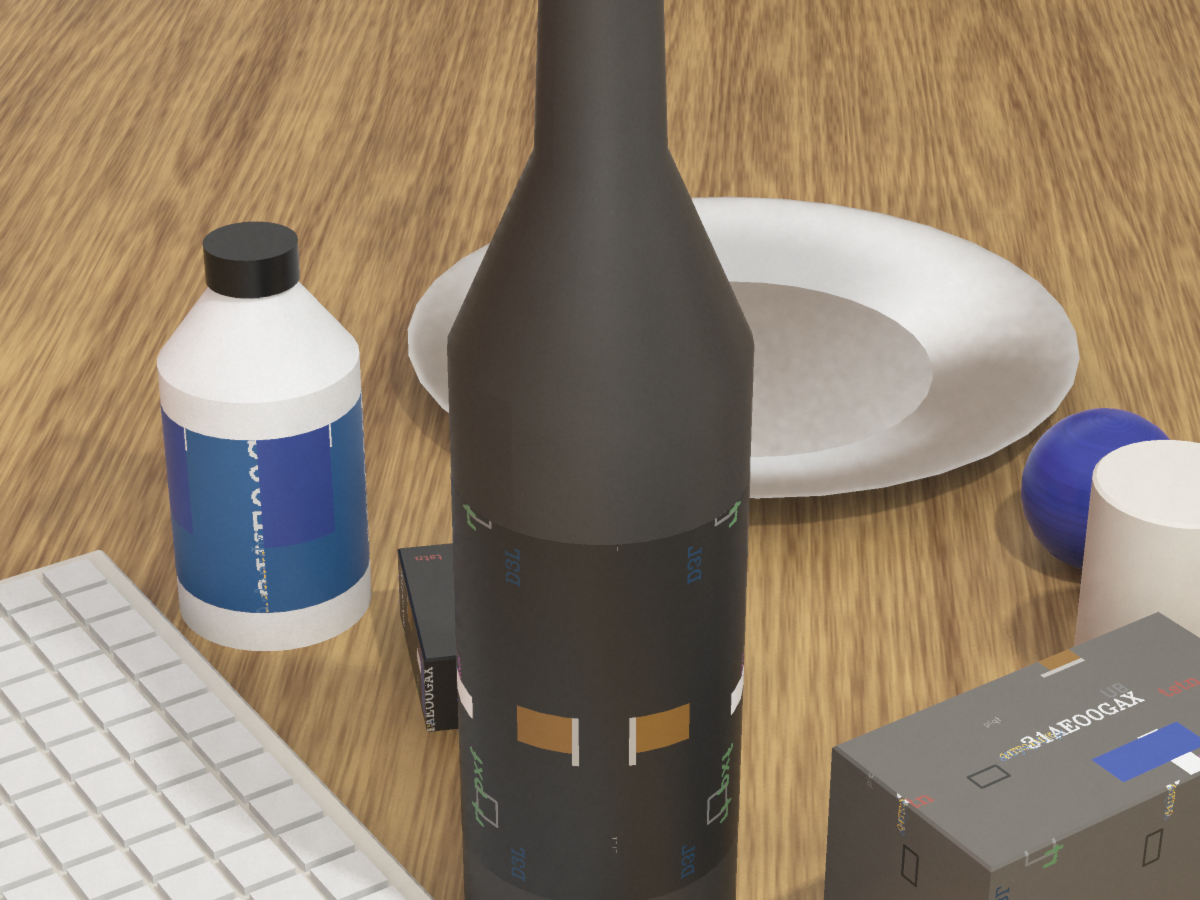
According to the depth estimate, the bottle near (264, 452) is 814 mm from the camera.
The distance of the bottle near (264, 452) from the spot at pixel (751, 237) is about 354 mm.
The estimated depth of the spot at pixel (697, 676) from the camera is 650 mm.
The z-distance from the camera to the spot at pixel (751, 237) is 1109 mm.
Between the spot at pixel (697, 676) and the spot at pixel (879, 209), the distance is 552 mm.
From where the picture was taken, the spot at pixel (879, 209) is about 1166 mm away.
